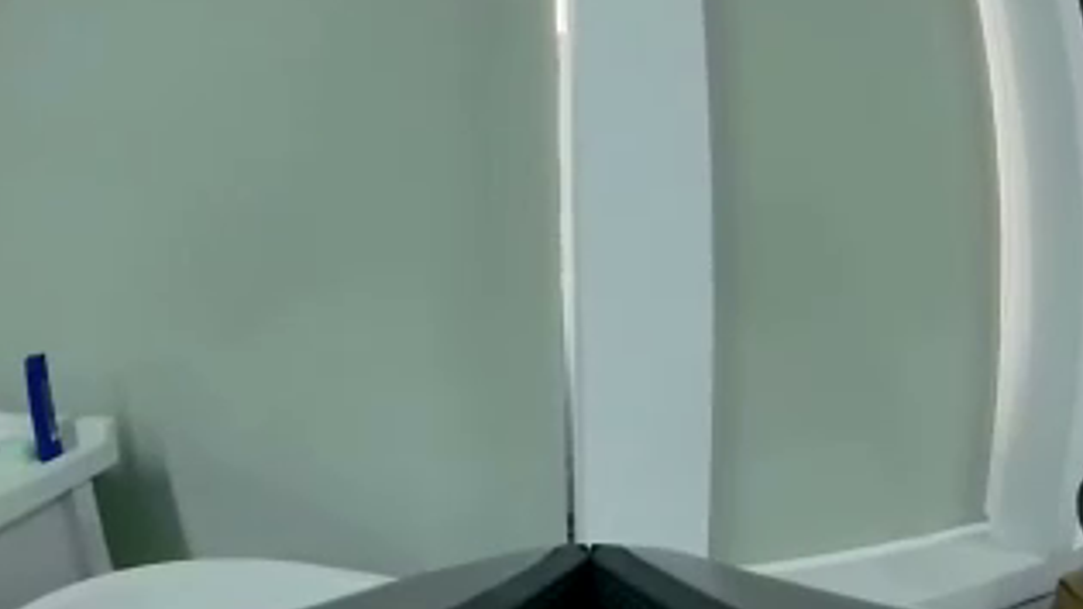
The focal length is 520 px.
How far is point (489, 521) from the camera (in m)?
0.915
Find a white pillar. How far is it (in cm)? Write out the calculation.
Location: (617, 108)
Endpoints: (562, 103), (709, 103)
Span in pixels = 709 - 562 = 147 px
True span ≈ 23.3 cm
Distance from the camera = focal length * true span / span in pixels = 520 * 23.3 / 147 = 82.4 cm
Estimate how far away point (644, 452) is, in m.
0.790
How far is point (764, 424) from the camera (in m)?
0.967
